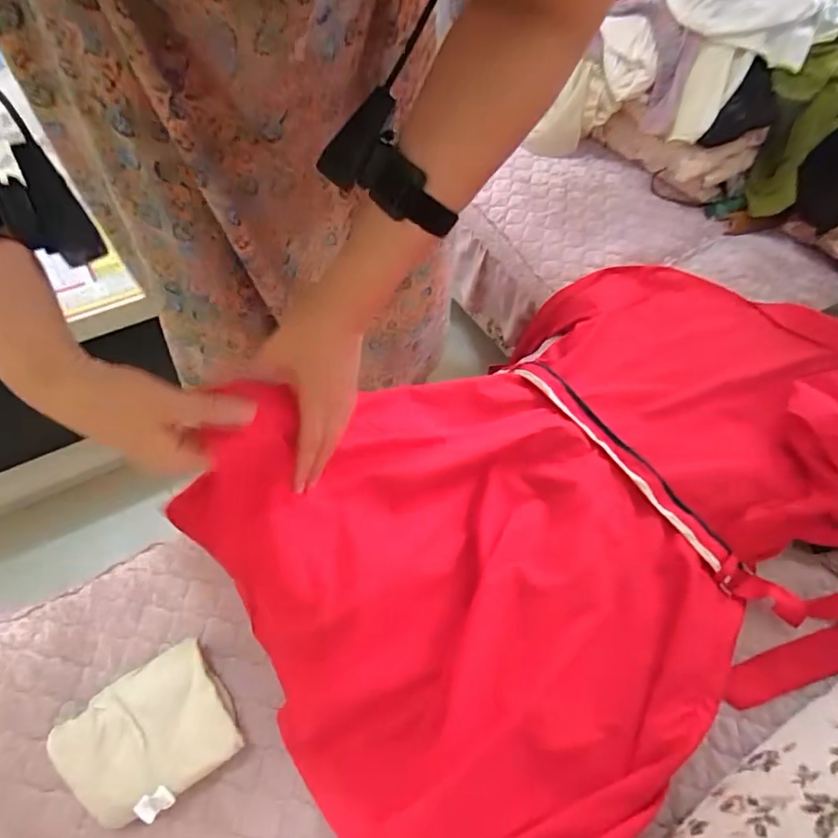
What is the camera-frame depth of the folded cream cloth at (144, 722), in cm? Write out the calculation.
Opposite edges: (75, 798), (221, 683)
Physical size across the line of sight: about 17.4 cm
Size in the image = sqrt((221 - 75)^2 + (798 - 683)^2) = 186 px
Focal length: about 500 px
Distance from the camera = focal length * physical size / size in the image = 500 * 17.4 / 186 = 46.8 cm
